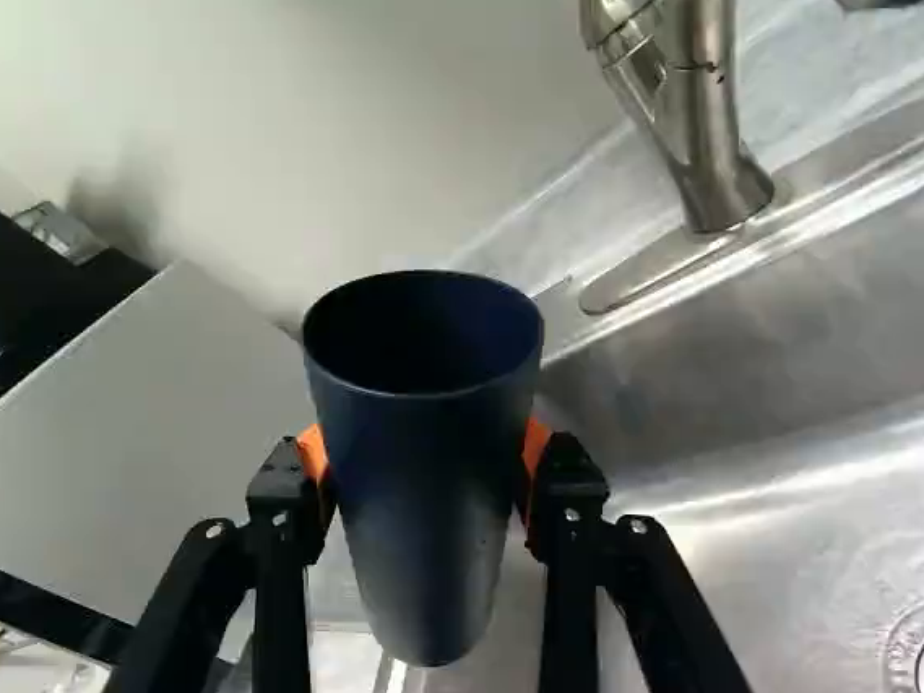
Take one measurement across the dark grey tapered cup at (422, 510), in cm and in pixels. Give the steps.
Real size ≈ 14.3 cm
Edges: (422, 271), (422, 664)
Size in pixels = 664 − 271 = 393 px
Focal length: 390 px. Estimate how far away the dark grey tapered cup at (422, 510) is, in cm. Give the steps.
Distance from the camera = focal length × real size ÷ size in pixels = 390 × 14.3 ÷ 393 = 14.2 cm
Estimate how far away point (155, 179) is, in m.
0.503
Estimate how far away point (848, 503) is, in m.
0.280
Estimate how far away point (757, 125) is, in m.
0.312
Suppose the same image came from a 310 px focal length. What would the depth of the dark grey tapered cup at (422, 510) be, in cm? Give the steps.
Distance from the camera = focal length × real size ÷ size in pixels = 310 × 14.3 ÷ 393 = 11.3 cm
